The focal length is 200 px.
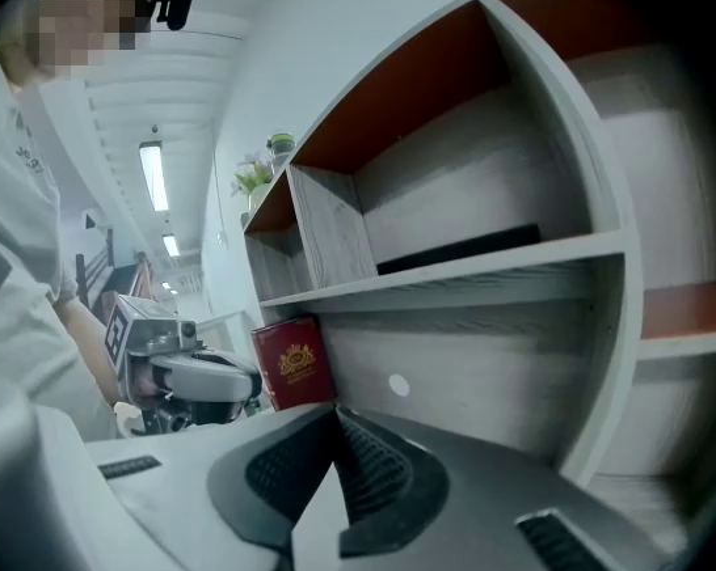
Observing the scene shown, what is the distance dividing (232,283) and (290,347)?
117.0 cm

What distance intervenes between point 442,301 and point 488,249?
9.5 cm

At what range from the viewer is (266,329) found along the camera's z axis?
0.441 meters

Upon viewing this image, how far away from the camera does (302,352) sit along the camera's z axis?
0.488 meters

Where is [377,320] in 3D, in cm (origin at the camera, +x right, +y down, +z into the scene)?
(3.8, 6.7, 38.1)

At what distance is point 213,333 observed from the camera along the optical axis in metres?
0.729

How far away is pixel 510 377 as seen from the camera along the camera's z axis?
22.0 centimetres

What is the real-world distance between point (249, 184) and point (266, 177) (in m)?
0.065

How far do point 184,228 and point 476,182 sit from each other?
426.9 centimetres

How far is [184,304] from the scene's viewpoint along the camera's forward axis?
390.9 cm

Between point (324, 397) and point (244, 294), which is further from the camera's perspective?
point (244, 294)

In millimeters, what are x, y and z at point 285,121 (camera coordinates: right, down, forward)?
(-202, -493, 475)

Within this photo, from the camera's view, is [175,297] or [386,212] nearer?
[386,212]

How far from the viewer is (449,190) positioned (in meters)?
0.247

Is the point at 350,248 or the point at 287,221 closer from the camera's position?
the point at 350,248

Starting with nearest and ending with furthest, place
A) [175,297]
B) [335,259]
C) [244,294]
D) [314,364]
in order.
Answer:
[335,259] < [314,364] < [244,294] < [175,297]

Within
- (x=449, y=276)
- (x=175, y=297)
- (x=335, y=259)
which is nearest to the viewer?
(x=449, y=276)

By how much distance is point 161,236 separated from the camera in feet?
8.345

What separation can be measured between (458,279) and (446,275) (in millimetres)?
126

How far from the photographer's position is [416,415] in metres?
0.344

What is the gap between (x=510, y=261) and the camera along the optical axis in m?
0.112

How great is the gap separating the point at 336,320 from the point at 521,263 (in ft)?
1.347

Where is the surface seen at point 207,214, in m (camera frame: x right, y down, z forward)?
(-1.631, -0.827, 1.784)
